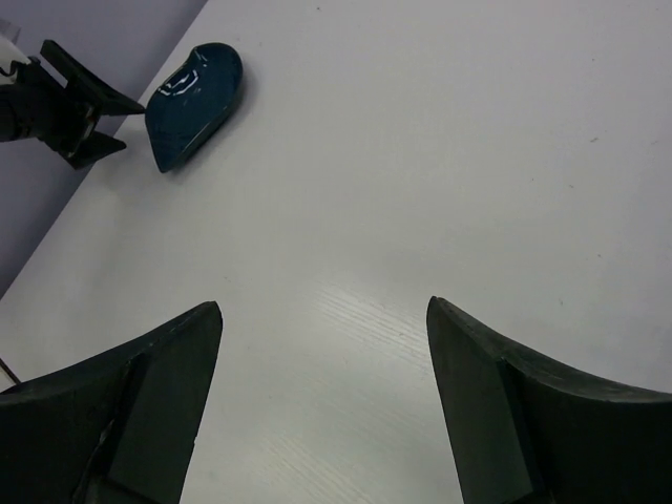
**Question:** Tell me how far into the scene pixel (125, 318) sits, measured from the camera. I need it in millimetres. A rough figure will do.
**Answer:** 496 millimeters

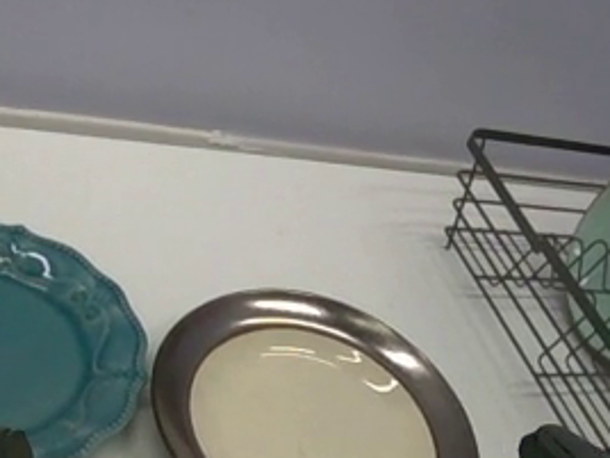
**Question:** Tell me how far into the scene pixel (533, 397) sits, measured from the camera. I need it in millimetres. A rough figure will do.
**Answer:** 687 millimeters

